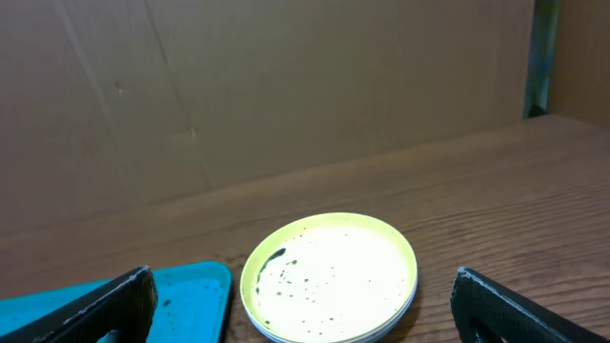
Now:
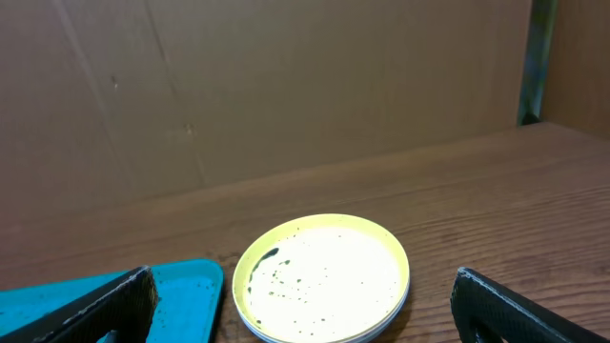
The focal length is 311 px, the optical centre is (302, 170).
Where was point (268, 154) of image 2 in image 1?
[272, 155]
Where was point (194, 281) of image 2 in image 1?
[203, 283]
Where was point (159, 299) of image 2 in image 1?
[166, 301]
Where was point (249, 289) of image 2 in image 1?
[257, 289]
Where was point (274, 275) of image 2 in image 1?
[282, 276]
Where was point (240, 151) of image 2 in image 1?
[245, 152]
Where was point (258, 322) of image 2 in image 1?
[267, 323]
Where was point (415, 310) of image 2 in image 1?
[423, 307]
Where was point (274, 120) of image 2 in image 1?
[278, 120]
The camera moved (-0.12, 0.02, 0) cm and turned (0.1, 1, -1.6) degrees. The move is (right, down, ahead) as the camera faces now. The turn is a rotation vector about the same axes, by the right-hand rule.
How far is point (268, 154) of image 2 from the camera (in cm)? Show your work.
Same point in image 1: (272, 155)
Lens distortion: small
Without the rotation = (272, 155) rotated by (-0.1, -1, 1.6) degrees = (267, 155)
Disparity in x = 267 − 268 = -1 px, too small to triangulate
Estimated depth ≈ 62.0 cm
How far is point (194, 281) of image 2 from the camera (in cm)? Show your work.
Same point in image 1: (203, 283)
Lens distortion: small
Without the rotation = (203, 283) rotated by (-0.1, -1, 1.6) degrees = (194, 281)
Disparity in x = 194 − 194 = 0 px, too small to triangulate
Estimated depth ≈ 37.9 cm
